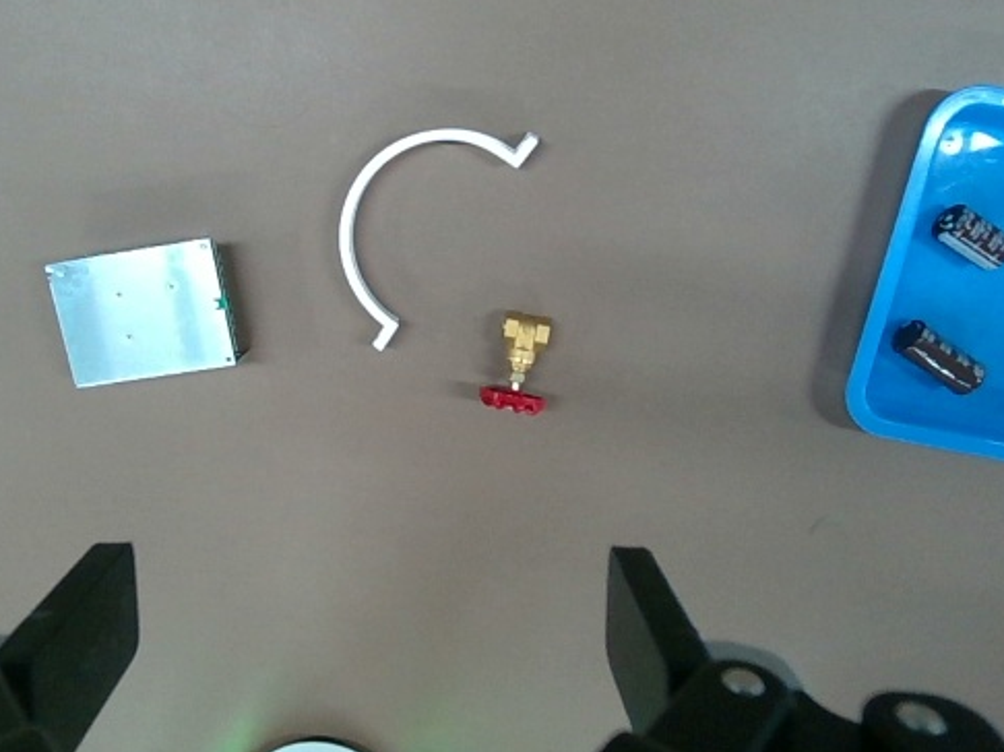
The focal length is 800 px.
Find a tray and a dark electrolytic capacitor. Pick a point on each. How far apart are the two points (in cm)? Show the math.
Tray: at (996, 153), depth: about 58.8 cm
Dark electrolytic capacitor: at (918, 341), depth: about 58.9 cm
Gap across the image: about 15.1 cm
Depth gap = 58.9 - 58.8 = 0.1 cm
Straight-line distance = sqrt(gap across the image^2 + depth gap^2) = sqrt(15.1^2 + 0.1^2) = 15.1 cm
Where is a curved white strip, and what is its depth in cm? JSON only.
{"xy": [459, 135], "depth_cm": 59.2}
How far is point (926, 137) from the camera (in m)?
0.561
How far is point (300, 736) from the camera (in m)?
0.709
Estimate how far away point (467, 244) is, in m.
0.620
